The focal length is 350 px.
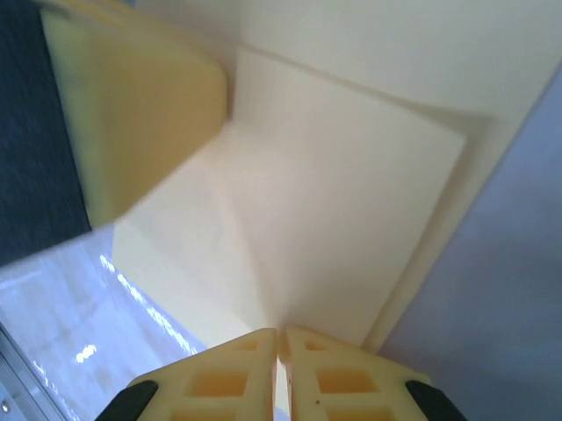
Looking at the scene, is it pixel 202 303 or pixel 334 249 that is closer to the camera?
pixel 334 249

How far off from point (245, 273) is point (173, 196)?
1.26 inches

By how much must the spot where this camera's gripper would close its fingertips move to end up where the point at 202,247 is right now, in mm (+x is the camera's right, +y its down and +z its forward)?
(-24, -25, 8)

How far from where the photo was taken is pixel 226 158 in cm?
8.9

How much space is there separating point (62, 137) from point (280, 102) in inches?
1.71

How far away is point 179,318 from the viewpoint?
4.61 inches

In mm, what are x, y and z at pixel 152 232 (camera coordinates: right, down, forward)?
(-42, 6, 113)

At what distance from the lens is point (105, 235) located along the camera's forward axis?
0.427ft

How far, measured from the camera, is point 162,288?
11.8cm

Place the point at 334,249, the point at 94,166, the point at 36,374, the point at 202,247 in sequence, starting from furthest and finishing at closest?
the point at 36,374 → the point at 202,247 → the point at 334,249 → the point at 94,166

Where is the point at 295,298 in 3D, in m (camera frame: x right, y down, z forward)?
(0.004, 0.022, 0.088)

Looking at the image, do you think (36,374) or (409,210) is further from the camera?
(36,374)

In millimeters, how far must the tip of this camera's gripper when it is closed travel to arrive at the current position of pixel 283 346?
1

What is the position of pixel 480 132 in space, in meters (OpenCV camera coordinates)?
(0.034, -0.014, 0.058)

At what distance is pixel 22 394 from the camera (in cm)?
23.7

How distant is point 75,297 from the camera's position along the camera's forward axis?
0.16 metres

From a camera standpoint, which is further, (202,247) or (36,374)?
(36,374)

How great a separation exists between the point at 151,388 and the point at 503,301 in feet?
0.22

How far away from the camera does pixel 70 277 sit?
15.4 cm

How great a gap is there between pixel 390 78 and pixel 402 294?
43 mm

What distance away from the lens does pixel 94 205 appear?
57 millimetres

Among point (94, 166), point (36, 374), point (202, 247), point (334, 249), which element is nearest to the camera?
point (94, 166)

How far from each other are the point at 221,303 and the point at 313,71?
0.07 meters

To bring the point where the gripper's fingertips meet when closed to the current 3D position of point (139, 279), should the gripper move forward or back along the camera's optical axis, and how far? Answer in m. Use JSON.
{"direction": "forward", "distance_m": 0.031}

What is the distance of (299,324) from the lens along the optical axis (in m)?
0.09

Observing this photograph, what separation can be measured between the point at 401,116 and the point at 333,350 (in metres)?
0.05

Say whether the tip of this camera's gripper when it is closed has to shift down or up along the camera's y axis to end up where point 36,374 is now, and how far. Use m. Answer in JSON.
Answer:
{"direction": "down", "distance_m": 0.065}
